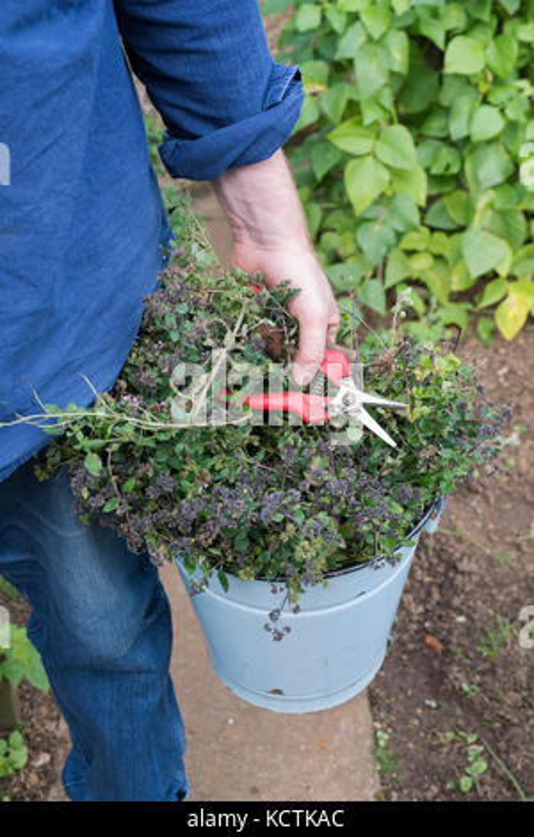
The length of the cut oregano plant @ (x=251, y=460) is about 46.2 centimetres.
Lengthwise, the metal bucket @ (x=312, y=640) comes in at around 30.3 centimetres.
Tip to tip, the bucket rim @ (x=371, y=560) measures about 28.7 centimetres.
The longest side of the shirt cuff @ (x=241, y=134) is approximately 15.5 centimetres.
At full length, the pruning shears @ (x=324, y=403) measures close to 15.4 centimetres.
